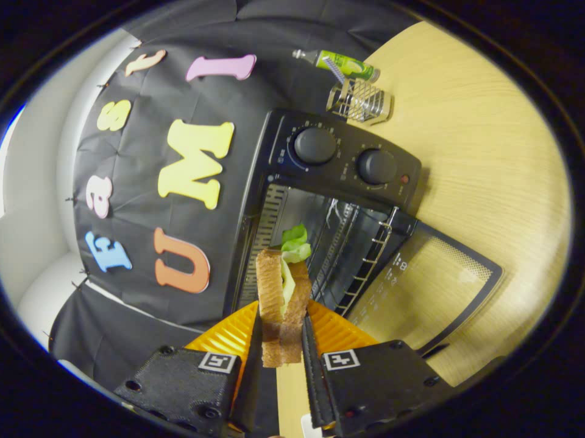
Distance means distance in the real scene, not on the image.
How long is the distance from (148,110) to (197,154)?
447mm

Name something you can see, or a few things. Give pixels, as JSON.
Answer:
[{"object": "clear patterned glass", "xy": [361, 101]}, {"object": "sandwich", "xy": [282, 298]}, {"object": "orange ribbed plate", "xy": [228, 335]}, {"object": "oven door", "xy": [429, 291]}, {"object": "green tube", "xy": [343, 63]}, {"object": "wire rack", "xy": [379, 247]}]

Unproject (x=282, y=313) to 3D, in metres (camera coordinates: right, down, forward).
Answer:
(-0.005, 0.065, 0.108)

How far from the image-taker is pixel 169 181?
0.708 m

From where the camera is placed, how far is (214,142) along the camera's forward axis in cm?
65.7

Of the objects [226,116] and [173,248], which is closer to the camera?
[226,116]

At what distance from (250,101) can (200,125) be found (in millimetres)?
223

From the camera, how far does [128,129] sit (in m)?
0.636

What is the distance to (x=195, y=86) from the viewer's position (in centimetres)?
58.3

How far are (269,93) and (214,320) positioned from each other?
120.0 centimetres

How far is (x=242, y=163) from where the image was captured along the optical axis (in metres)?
0.671

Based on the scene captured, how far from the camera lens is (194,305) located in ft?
2.701

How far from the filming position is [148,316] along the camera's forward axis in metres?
0.820

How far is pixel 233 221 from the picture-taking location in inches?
28.39

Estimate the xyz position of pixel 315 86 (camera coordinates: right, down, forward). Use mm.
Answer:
(97, -572, 587)

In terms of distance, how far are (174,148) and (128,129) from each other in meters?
0.374

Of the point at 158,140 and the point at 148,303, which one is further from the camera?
the point at 148,303
